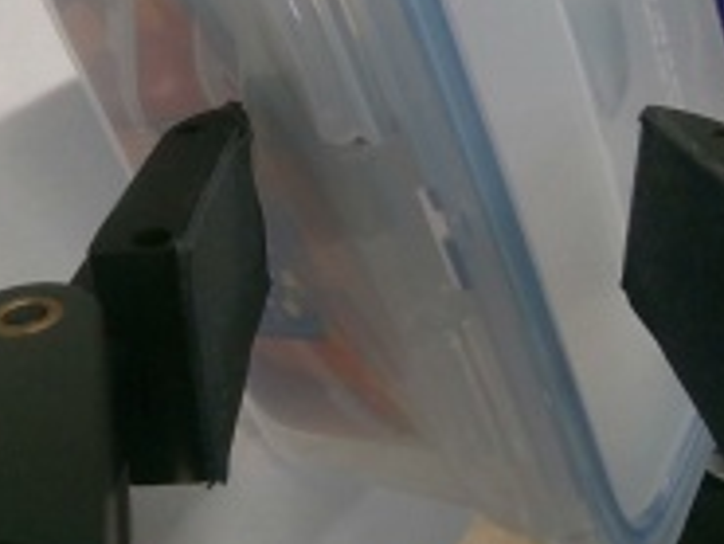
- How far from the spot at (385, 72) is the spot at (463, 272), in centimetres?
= 2.5
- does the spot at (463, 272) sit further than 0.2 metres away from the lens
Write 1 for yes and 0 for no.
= 0
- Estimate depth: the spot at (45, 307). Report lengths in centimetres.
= 7.7
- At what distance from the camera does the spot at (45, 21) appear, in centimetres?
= 16.9
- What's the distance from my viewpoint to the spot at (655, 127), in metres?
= 0.100
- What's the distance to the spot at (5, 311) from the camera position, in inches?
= 3.0
